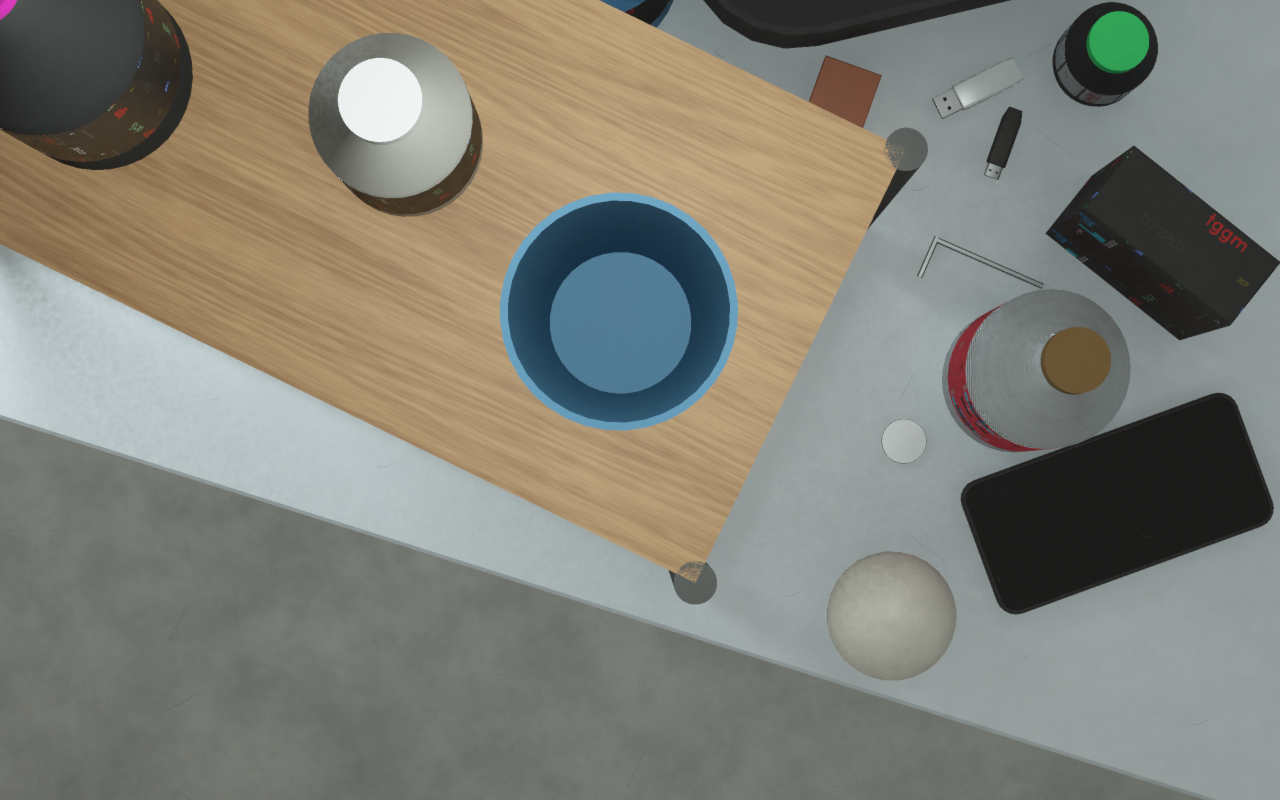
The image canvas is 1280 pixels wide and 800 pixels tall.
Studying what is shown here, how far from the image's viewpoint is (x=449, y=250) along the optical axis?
5.100ft

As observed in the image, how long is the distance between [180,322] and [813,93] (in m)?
0.557

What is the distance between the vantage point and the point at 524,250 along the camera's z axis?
4.772 ft

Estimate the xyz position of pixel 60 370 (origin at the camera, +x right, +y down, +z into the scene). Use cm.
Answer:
(-30.5, -1.5, 205.0)

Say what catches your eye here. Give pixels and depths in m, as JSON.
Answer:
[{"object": "plug", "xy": [1003, 142], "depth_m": 2.046}, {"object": "ball", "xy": [891, 616], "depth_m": 1.979}]

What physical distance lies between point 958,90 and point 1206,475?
0.240m

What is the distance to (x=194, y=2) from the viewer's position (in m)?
1.557

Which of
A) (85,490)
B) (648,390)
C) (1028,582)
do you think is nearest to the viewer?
(648,390)

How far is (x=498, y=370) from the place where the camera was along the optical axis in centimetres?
155.3

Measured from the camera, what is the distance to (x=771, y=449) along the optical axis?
6.720 feet

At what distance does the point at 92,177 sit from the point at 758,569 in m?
0.593

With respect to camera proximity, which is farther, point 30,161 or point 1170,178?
point 1170,178

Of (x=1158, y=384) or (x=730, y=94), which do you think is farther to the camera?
(x=1158, y=384)

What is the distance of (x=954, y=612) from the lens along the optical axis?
2.003 m

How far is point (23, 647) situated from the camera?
9.103 ft

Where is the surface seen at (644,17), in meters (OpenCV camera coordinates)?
(0.002, -0.193, 1.964)

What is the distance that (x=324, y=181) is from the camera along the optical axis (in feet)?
5.102

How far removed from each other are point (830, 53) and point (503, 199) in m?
0.532
